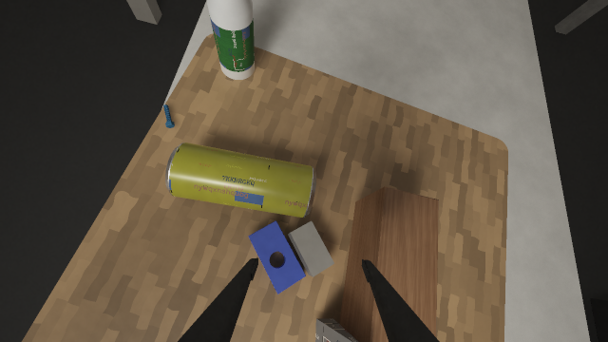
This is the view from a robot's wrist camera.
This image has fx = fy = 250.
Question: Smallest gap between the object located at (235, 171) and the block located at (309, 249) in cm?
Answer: 0.6 cm

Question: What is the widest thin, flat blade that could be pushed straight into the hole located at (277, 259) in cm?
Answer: 1.6 cm

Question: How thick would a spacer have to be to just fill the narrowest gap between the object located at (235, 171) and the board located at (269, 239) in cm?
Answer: 0.8 cm

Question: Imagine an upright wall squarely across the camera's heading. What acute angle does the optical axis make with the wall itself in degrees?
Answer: 20°

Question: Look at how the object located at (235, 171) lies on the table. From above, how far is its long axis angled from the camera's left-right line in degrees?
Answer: 8°

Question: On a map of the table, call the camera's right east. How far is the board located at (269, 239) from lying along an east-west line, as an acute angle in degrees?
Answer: 60°

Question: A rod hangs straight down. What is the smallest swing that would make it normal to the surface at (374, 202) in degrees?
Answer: 90°

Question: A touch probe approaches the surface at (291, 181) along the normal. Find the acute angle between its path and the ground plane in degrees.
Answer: 90°

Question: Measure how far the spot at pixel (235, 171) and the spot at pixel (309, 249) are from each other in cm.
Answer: 10.2 cm

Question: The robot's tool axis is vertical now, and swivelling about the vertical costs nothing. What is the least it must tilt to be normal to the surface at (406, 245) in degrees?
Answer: 0°

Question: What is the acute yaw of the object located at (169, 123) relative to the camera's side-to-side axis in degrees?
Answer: 71°

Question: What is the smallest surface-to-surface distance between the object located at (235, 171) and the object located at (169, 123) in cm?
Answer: 4.3 cm

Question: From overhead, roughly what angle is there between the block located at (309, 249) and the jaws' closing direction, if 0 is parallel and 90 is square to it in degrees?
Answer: 60°

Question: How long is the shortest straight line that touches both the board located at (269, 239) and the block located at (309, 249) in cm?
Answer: 0.4 cm

